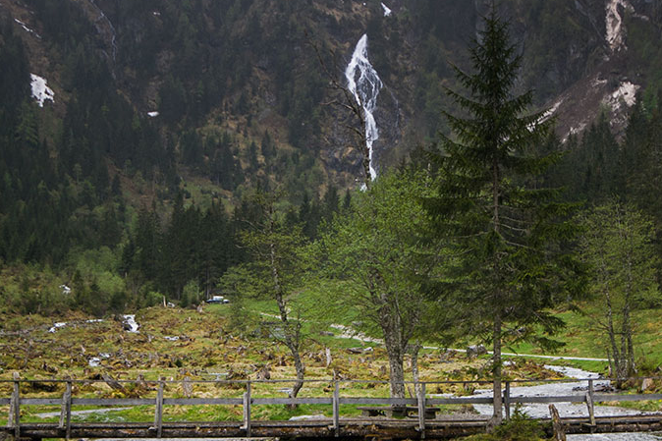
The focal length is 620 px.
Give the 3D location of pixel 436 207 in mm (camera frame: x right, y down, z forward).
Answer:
(4656, -517, 26745)

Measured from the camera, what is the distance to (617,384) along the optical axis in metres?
41.6

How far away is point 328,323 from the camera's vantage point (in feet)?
116

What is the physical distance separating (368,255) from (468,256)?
5.83 meters

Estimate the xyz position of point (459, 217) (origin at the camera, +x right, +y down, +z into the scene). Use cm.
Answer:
(557, -9, 2632)

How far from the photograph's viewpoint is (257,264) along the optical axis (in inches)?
1636

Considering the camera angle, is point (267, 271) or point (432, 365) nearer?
point (267, 271)

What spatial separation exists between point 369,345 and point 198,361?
78.7ft

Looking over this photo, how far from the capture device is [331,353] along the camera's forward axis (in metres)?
73.1

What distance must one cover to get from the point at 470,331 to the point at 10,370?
1714 inches

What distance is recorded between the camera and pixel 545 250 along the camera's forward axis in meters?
25.9

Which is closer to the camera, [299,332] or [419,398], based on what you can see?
[419,398]

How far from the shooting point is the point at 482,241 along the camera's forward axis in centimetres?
2512

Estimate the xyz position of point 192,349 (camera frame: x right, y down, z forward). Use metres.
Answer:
(-16.66, 15.73, 75.24)

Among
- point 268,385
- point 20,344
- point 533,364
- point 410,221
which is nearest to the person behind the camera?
point 410,221

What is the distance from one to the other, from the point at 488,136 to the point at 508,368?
3715cm

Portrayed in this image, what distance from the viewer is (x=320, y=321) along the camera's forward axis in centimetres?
3498

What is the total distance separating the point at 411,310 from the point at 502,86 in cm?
1176

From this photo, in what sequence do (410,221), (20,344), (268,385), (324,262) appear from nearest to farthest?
(410,221), (324,262), (268,385), (20,344)

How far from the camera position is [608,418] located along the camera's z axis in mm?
26624

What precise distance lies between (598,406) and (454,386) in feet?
40.4

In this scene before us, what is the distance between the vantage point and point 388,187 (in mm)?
32669

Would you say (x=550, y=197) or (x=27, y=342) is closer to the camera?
(x=550, y=197)
